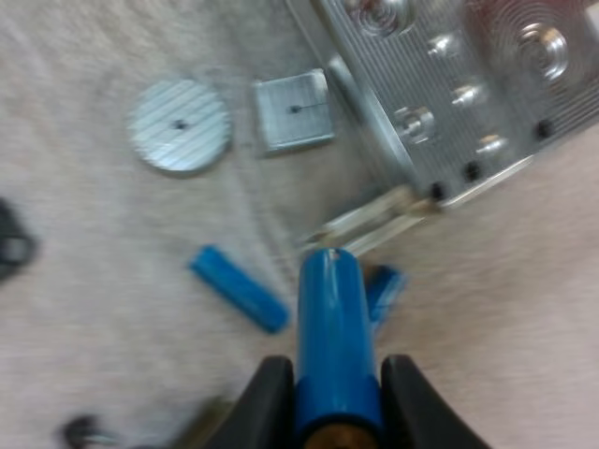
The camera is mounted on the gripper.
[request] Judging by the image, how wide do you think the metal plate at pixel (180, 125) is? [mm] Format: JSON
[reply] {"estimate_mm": 50}
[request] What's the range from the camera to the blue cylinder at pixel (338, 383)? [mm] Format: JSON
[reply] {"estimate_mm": 101}
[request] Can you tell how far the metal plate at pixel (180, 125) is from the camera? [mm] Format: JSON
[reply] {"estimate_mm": 304}
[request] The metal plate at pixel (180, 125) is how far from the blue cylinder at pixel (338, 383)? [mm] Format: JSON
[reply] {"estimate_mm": 231}
